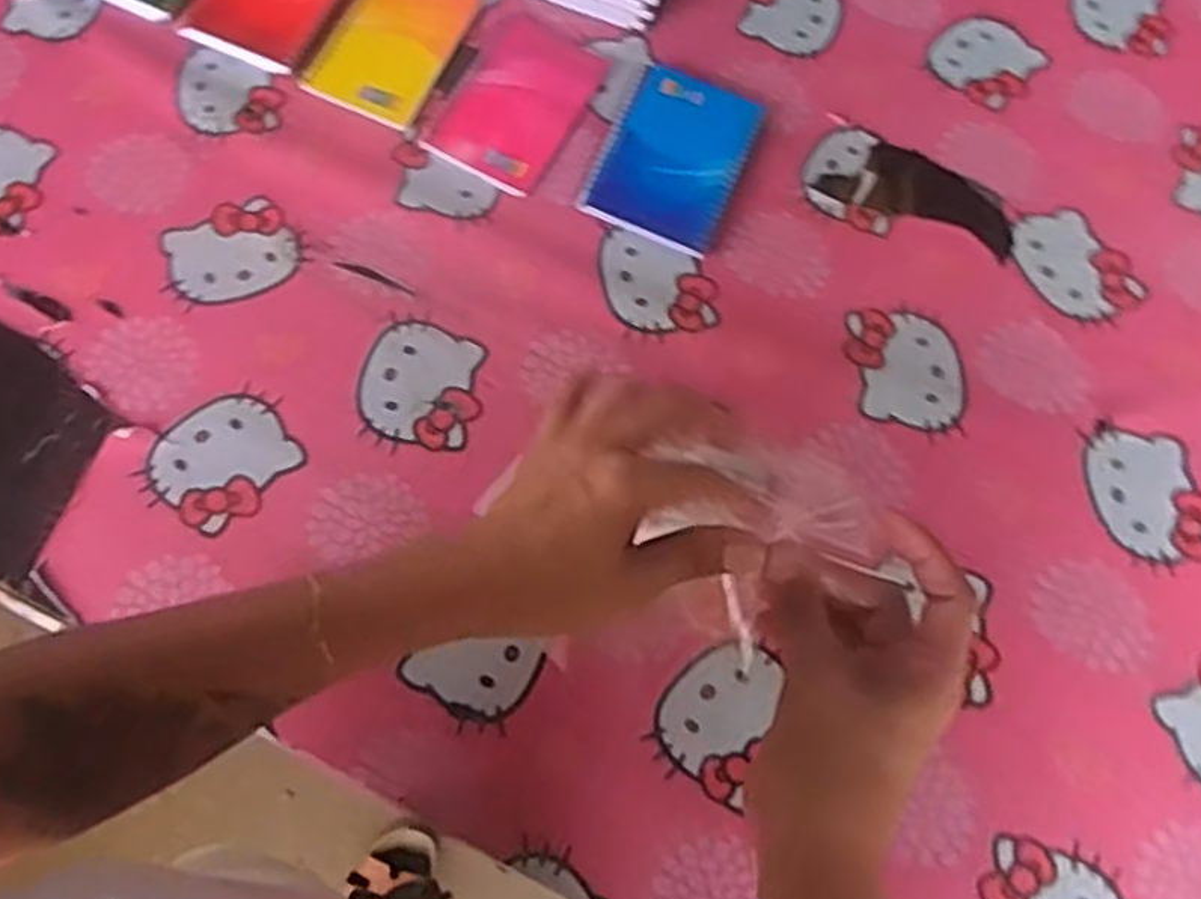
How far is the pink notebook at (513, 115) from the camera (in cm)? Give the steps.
Edges: (564, 34), (473, 174)
True size ~ 11.4 cm
Apparent size = sqrt((564 - 473)**2 + (174 - 34)**2) = 167 px
Focal length ~ 1030 px
Distance = focal length * true size / apparent size = 1030 * 11.4 / 167 = 70.3 cm
